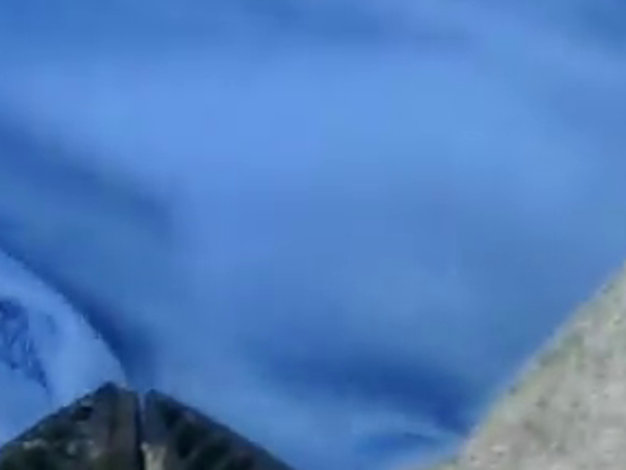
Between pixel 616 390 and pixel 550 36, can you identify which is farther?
pixel 616 390

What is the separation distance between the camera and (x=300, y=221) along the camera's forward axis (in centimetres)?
12.3

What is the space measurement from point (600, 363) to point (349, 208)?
0.044 metres

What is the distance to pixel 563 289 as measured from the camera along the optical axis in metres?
0.132

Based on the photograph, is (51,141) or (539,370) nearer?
(51,141)

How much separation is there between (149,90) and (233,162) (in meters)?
0.013

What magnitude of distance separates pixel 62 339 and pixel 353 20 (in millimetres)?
52

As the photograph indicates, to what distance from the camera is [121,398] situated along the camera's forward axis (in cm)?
12.5

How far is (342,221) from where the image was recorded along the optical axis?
124 mm

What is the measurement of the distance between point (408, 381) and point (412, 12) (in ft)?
0.157

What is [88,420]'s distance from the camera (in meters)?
0.119

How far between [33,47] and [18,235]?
0.075 feet

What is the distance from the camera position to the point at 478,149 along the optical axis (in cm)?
12.3

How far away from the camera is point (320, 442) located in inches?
5.27

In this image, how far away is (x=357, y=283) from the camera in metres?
0.127

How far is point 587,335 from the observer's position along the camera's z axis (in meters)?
0.138

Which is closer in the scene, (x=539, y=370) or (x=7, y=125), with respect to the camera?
(x=7, y=125)

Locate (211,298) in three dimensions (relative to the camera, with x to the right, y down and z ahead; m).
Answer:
(-0.013, 0.008, 0.125)

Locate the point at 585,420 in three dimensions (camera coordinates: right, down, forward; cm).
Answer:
(3.8, 2.6, 14.3)

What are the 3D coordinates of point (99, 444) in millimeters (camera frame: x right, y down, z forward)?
(-25, 25, 115)
